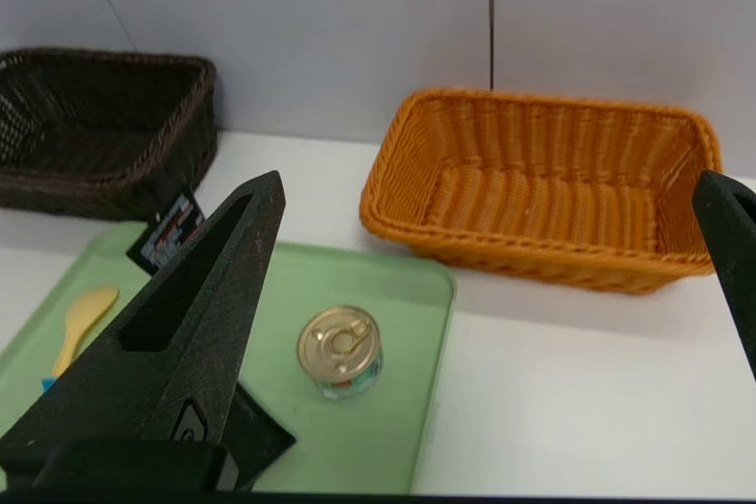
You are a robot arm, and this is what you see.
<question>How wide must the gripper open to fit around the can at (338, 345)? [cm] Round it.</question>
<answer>I'd put it at 6 cm.</answer>
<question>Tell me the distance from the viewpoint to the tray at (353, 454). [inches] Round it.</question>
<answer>Roughly 16 in.</answer>
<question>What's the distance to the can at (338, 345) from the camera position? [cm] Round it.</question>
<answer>The depth is 42 cm.</answer>
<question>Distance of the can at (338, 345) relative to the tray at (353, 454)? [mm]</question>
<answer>80 mm</answer>
